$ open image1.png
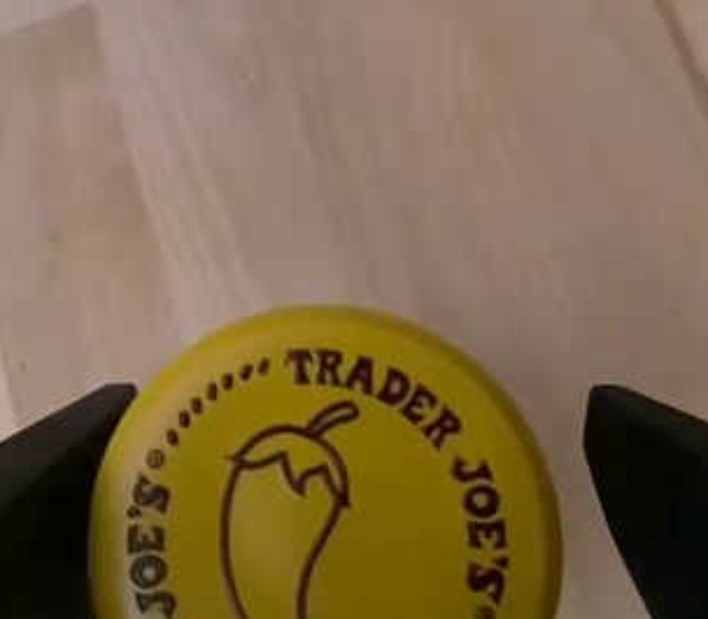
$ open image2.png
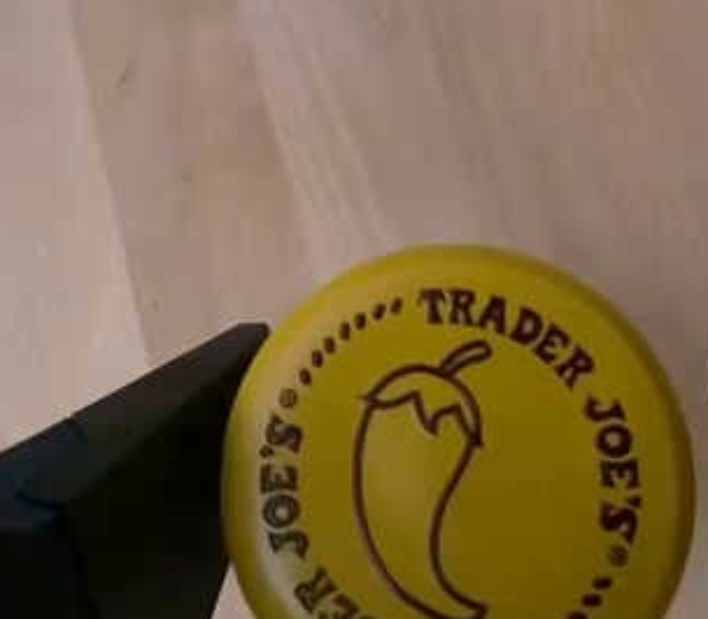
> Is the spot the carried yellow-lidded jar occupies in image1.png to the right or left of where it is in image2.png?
Left
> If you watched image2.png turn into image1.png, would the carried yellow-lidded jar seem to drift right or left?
Left
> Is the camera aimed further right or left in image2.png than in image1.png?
Left
